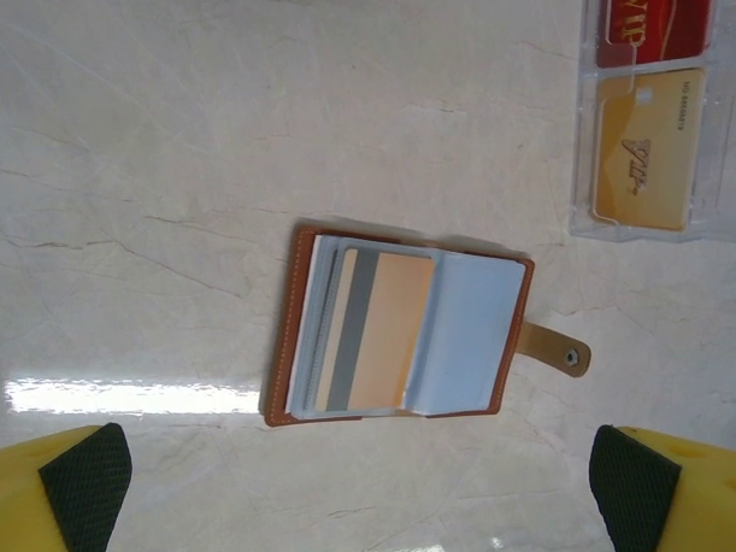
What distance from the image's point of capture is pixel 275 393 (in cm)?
23.7

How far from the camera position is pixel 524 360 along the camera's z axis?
0.325 m

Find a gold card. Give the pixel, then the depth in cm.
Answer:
[646,150], 27.7 cm

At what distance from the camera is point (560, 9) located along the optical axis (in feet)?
0.876

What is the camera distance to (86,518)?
79 millimetres

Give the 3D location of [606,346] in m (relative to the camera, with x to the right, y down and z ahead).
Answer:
(0.182, 0.054, 0.364)

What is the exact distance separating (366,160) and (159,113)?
0.097 m

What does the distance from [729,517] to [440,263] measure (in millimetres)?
204

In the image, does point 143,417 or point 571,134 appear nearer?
point 143,417

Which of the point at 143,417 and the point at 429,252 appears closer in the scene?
the point at 143,417

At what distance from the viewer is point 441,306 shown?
0.267 m

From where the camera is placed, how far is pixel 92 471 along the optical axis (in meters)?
0.080

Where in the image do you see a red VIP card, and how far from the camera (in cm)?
(652, 17), 25.9 cm

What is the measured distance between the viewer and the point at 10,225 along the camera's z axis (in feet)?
0.572

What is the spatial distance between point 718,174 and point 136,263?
311mm

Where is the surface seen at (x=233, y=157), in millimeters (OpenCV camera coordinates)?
(-59, -52, 206)

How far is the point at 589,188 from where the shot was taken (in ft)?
1.013

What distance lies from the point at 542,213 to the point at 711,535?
0.254m
